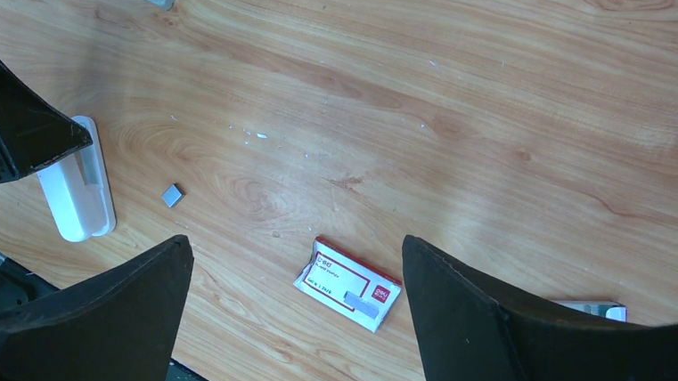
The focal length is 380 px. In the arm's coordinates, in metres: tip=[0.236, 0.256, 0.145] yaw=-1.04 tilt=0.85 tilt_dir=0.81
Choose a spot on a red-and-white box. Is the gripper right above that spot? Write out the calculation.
Red-and-white box: at (338, 279)
Spot straight below the gripper: (347, 212)
Gap right in the image ≈ -0.005 m
Gap up in the image ≈ -0.047 m
Image right, in the arm's axes = (cos(yaw), sin(yaw)) = (cos(-1.04), sin(-1.04)) = (0.506, -0.862)
Image up, in the arm's axes = (-sin(yaw), cos(yaw)) = (0.862, 0.506)
Move = gap right · image right + gap up · image up = -0.005 · (0.506, -0.862) + (-0.047) · (0.862, 0.506) = (-0.043, -0.019) m
Target = tip + move = (0.236, 0.256) + (-0.043, -0.019) = (0.193, 0.237) m
Distance to move = √((-0.043)² + (-0.019)²) = 0.047 m
Lined up (within 0.02 m)? 0.047 ≥ 0.02, so no
